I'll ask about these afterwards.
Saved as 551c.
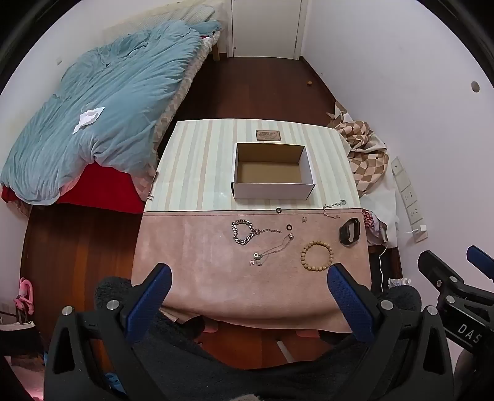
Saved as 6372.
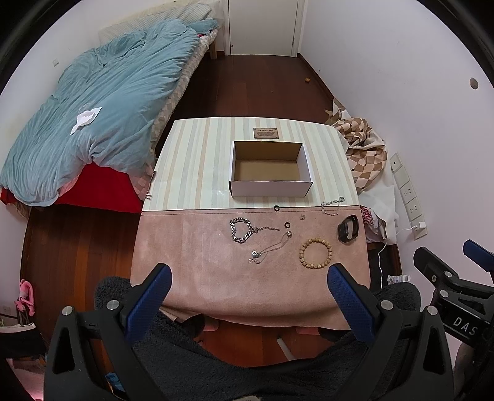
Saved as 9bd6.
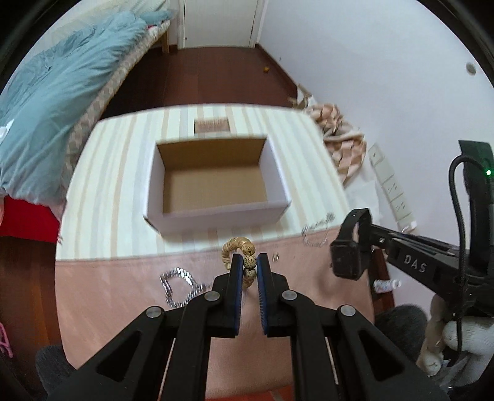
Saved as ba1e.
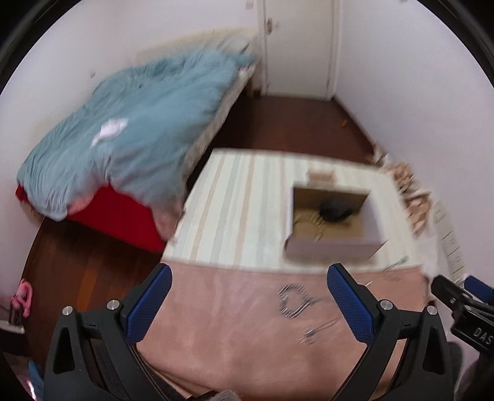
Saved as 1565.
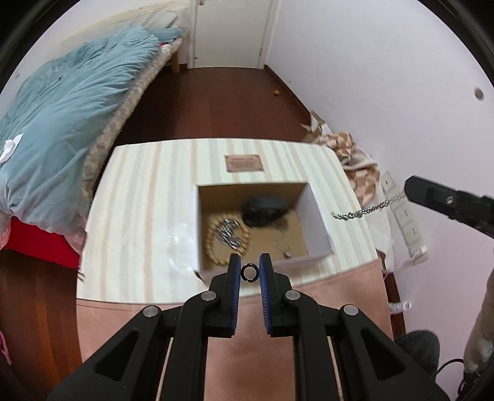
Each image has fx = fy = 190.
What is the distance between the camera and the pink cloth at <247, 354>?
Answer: approx. 209 mm
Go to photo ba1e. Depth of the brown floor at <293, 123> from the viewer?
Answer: approx. 1561 mm
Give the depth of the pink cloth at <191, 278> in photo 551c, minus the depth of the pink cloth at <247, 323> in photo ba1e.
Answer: 106 mm
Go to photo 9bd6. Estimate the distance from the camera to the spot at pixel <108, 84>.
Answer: approx. 428 mm
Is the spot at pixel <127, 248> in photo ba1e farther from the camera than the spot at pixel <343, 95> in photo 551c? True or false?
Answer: false
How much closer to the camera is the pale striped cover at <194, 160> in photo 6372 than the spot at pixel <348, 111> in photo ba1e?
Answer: 1157 mm
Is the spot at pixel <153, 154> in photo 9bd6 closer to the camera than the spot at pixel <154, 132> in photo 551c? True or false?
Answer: true
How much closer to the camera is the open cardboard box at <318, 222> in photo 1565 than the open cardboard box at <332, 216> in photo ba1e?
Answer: 90 mm
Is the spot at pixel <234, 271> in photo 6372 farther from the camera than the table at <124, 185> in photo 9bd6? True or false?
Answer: true
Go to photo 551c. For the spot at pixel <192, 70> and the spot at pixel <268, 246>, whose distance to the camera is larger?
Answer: the spot at pixel <192, 70>
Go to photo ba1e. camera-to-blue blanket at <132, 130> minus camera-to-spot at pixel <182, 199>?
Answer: approx. -120 mm
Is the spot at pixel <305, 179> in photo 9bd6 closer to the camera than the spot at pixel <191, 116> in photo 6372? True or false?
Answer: true
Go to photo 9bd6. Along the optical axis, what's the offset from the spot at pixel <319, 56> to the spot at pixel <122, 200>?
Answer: approx. -572 mm
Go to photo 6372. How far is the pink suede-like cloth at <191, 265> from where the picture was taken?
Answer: approx. 382 mm
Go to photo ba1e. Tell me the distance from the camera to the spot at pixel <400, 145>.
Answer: approx. 875 mm
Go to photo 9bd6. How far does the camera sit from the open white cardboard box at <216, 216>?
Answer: approx. 228 mm
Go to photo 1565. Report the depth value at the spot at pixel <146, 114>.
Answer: approx. 1132 mm
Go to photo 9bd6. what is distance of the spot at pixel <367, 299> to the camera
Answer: approx. 262 mm
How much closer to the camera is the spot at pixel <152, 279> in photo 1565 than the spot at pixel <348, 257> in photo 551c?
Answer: 149 mm
